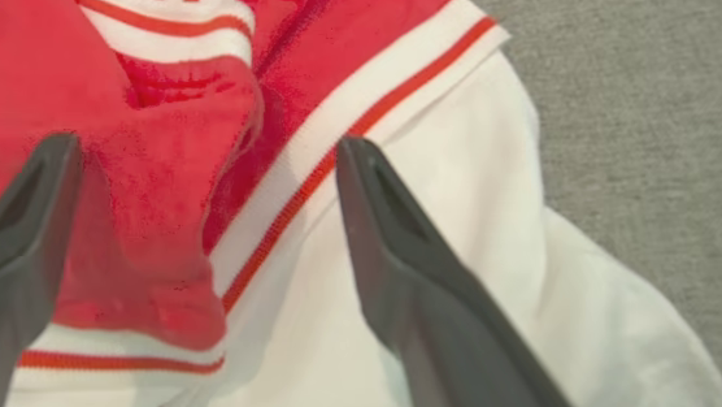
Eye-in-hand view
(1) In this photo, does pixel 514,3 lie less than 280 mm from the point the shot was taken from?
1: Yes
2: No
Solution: 1
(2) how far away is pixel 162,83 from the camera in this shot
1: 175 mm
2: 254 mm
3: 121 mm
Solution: 3
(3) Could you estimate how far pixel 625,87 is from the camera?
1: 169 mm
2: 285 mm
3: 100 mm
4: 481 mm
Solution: 1
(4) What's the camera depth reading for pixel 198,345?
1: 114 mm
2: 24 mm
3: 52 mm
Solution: 1
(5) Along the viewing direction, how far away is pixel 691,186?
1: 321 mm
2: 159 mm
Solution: 2
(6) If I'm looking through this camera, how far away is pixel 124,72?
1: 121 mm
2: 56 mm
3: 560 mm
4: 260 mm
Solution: 1
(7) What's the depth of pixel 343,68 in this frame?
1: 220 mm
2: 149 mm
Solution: 2
